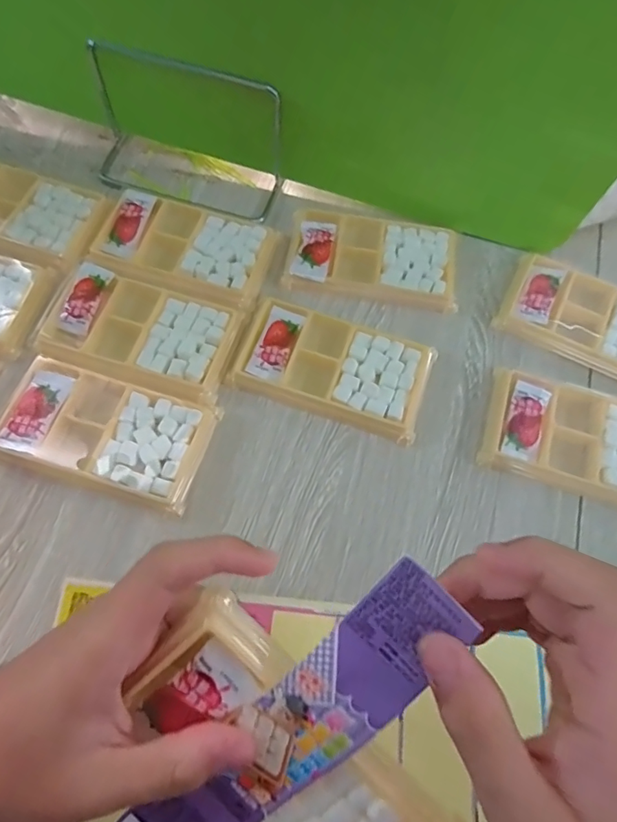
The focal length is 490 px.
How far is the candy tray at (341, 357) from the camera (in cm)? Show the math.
Opposite edges: (244, 337), (422, 398)
Actual size ≈ 13.7 cm
Size in pixels = sqrt((422 - 244)^2 + (398 - 337)^2) = 188 px
Depth = focal length * actual size / size in pixels = 490 * 13.7 / 188 = 35.7 cm
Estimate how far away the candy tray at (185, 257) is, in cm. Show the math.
Opposite edges: (102, 224), (267, 273)
Actual size ≈ 13.6 cm
Size in pixels = sqrt((267 - 102)^2 + (273 - 224)^2) = 172 px
Depth = focal length * actual size / size in pixels = 490 * 13.6 / 172 = 38.7 cm
